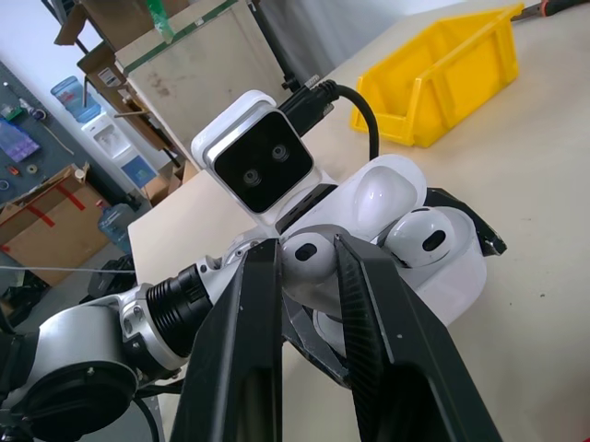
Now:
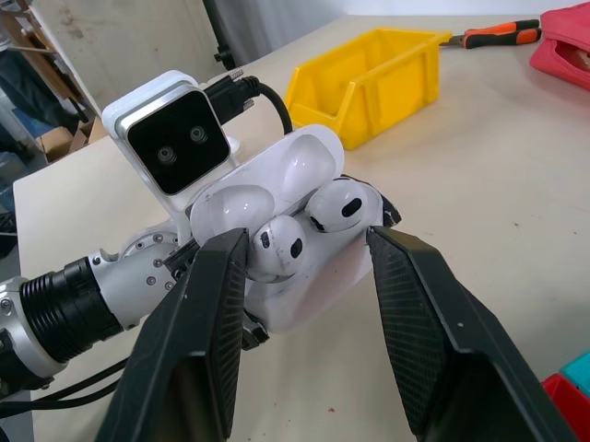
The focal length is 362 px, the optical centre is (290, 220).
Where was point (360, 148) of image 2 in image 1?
[437, 144]
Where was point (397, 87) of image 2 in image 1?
[468, 74]
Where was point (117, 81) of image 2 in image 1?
[200, 125]
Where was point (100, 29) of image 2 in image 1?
[181, 84]
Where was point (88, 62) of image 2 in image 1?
[175, 113]
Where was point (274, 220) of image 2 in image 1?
moved
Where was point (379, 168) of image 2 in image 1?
[460, 159]
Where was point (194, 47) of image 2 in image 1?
[263, 81]
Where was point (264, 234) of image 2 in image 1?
moved
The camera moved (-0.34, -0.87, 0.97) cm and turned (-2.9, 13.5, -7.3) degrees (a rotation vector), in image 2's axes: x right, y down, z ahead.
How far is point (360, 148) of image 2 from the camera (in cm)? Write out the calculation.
In image 1: (437, 144)
Lens distortion: small
Corrected for the turn = (437, 144) rotated by (2.9, -13.5, 7.3) degrees = (355, 143)
Shift in x = 355 - 360 = -5 px, too small to triangulate
Depth by eye: about 40.8 cm
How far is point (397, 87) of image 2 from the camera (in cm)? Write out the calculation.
In image 1: (468, 74)
Lens distortion: small
Corrected for the turn = (468, 74) rotated by (2.9, -13.5, 7.3) degrees = (390, 83)
Shift in x = 390 - 397 = -7 px, too small to triangulate
Depth by eye: about 40.6 cm
